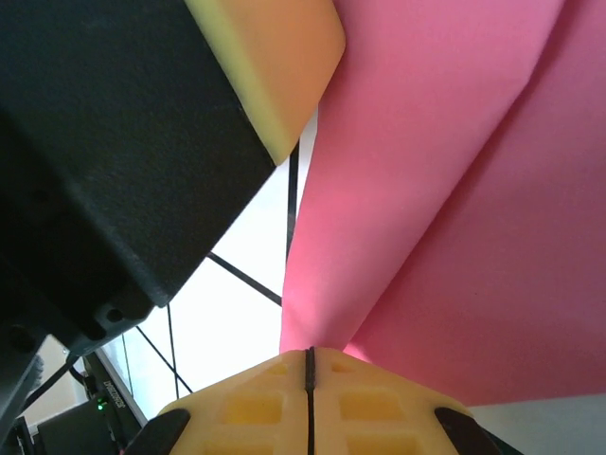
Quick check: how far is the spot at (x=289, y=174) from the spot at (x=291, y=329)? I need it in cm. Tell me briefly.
That's roughly 4.7 cm.
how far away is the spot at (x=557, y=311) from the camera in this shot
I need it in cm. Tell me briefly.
It's roughly 6.7 cm from the lens.
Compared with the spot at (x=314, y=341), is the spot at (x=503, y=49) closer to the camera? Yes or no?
Yes.
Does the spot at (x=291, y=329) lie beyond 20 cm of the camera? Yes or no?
No.
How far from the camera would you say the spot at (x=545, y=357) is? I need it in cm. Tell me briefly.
Roughly 7.0 cm.
